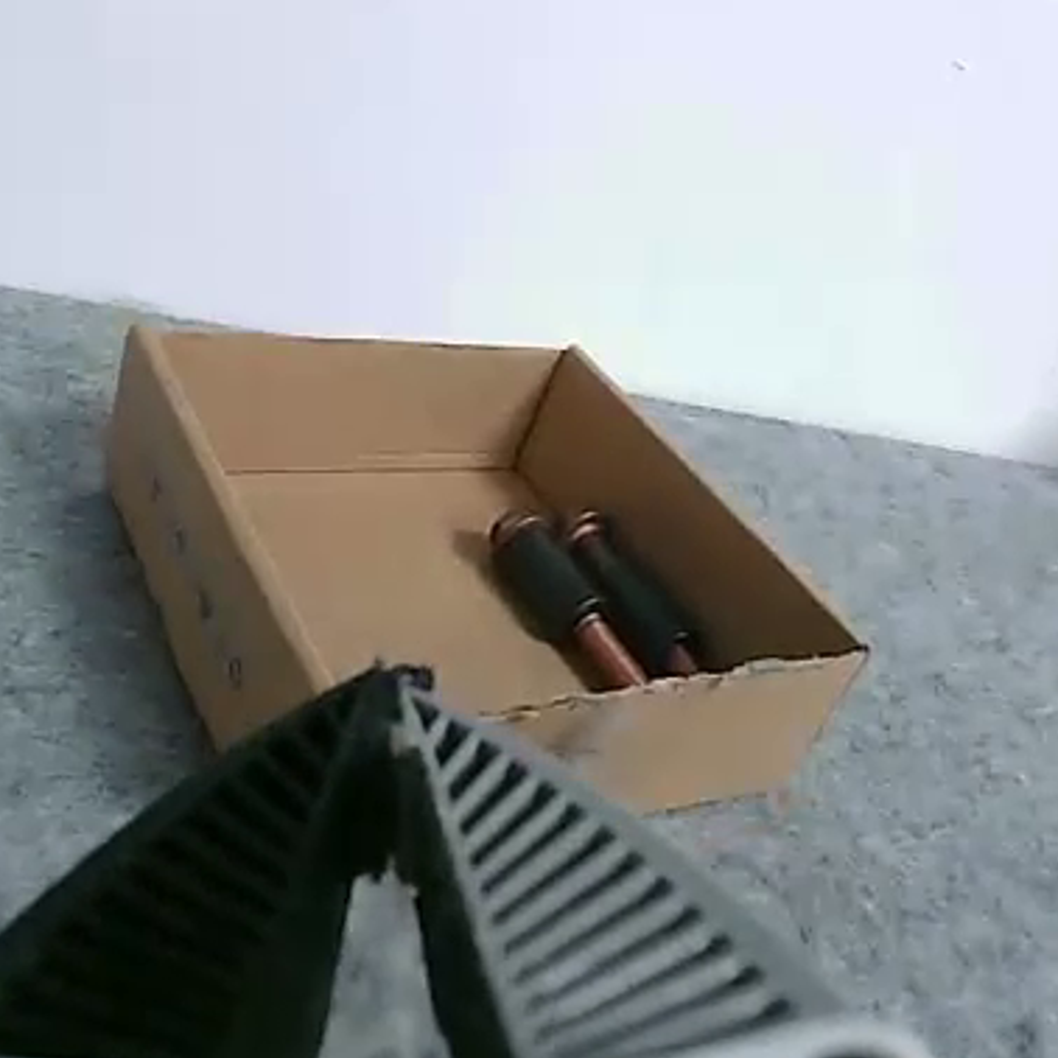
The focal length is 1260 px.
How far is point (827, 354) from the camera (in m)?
0.53
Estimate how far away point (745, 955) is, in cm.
8.7
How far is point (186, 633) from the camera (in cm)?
30.1
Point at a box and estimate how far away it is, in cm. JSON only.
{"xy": [312, 485], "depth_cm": 38.8}
